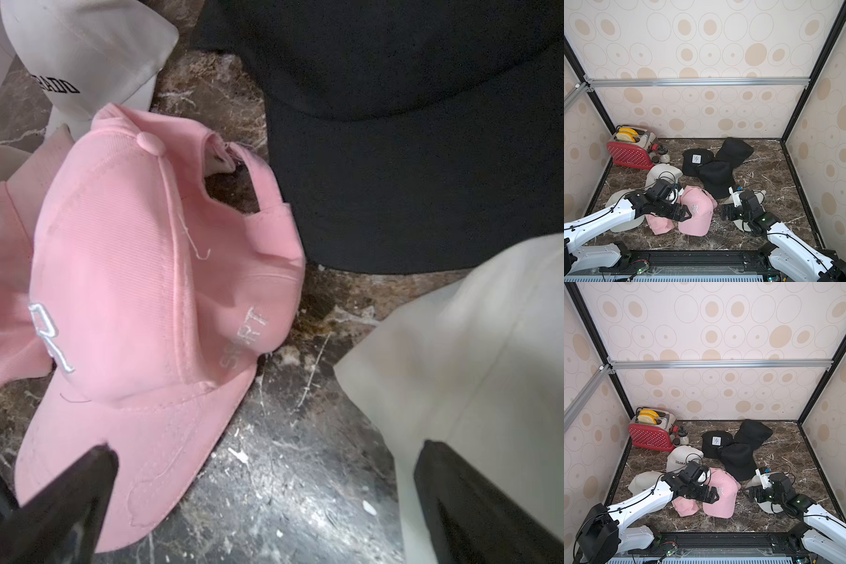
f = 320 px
(1) Compute the norm of the vector from the surface at <105, 93> to the off-white cap at <551, 365>.
A: 37.2 centimeters B: 20.4 centimeters
Solution: A
(2) Quick one: depth of the off-white cap at <551, 365>?
A: 2.8 centimeters B: 11.8 centimeters C: 5.7 centimeters D: 1.3 centimeters
Solution: B
(3) Depth to the surface at <81, 260>, please.
A: 6.5 centimeters B: 13.8 centimeters C: 29.3 centimeters D: 3.1 centimeters
Solution: B
(4) What is the direct line distance between the surface at <447, 314> and the surface at <282, 417>?
A: 9.9 centimeters B: 5.9 centimeters
Solution: A
